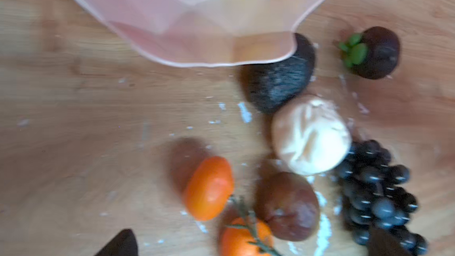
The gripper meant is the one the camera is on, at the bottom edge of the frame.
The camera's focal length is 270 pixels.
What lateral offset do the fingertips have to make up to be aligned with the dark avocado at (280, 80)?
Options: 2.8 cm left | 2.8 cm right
2.8 cm right
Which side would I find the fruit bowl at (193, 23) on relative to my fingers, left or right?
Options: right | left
left
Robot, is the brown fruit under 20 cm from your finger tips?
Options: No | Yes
Yes
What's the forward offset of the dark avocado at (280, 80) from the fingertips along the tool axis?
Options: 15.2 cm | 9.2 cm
15.2 cm
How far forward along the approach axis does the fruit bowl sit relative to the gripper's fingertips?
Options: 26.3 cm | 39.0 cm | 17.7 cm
17.7 cm
